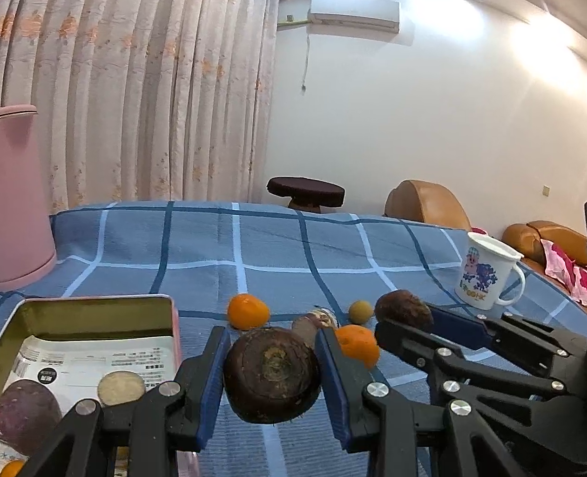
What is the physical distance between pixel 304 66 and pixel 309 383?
279.9 cm

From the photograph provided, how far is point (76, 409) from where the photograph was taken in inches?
2.07

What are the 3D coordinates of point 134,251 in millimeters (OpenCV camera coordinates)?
(-222, 15, 358)

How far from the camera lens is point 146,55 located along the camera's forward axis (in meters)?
1.017

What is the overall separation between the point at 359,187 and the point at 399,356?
2.560 metres

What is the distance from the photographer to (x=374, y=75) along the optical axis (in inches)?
87.17

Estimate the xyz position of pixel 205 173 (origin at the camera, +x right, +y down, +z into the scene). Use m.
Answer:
(-0.567, -0.428, 1.781)

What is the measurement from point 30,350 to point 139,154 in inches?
50.97

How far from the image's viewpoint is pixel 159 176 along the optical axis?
131.4 centimetres

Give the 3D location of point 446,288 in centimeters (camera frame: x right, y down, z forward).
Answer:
(25.2, 7.6, 41.7)

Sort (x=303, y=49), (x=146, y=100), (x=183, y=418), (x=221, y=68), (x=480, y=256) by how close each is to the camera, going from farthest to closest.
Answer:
(x=303, y=49), (x=221, y=68), (x=146, y=100), (x=480, y=256), (x=183, y=418)

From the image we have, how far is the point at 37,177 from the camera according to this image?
10.06 inches

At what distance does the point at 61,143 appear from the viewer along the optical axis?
0.728 meters

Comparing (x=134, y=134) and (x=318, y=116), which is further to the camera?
(x=318, y=116)

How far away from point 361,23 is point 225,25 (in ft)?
4.268

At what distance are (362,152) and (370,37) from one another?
1137 millimetres

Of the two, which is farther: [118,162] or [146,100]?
[146,100]

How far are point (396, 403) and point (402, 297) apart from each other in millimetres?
90

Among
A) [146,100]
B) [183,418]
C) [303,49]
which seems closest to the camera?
[183,418]

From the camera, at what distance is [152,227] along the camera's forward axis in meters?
0.385

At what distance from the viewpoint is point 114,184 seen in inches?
42.39

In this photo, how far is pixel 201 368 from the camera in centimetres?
8.2

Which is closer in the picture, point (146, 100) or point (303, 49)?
point (146, 100)
